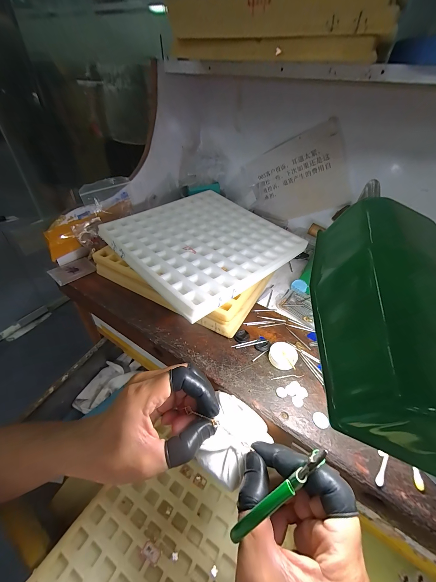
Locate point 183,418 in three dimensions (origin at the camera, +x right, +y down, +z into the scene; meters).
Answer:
(-0.035, 0.127, 0.224)

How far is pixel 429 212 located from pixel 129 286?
1.719ft

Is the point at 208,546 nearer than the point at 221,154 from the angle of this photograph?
Yes

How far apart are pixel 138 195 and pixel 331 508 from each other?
20.69 inches

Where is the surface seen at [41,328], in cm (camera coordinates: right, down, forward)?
(-115.9, 24.8, 147.5)

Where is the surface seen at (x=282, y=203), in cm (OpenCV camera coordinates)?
(14.7, -20.0, 51.4)

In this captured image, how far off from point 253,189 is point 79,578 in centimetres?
66.8

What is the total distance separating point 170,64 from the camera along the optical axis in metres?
0.371

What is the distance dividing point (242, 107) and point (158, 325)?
472mm

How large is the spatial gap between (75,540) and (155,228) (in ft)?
1.439

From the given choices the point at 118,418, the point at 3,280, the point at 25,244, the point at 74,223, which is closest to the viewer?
the point at 118,418

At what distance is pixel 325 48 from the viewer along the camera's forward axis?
0.823 feet

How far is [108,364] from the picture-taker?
0.503 metres

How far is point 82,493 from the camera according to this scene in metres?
0.367

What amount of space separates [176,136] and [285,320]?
0.561 metres

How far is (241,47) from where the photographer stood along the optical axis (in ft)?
0.920

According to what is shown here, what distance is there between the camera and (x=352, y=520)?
5.61 inches

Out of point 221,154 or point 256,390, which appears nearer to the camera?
point 256,390

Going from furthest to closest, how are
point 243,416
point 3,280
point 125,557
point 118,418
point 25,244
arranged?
point 3,280 → point 25,244 → point 125,557 → point 243,416 → point 118,418

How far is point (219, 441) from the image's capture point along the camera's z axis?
0.215m

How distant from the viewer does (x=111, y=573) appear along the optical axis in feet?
0.865

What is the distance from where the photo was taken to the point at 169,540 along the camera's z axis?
29.0cm

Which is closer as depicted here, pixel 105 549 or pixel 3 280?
pixel 105 549
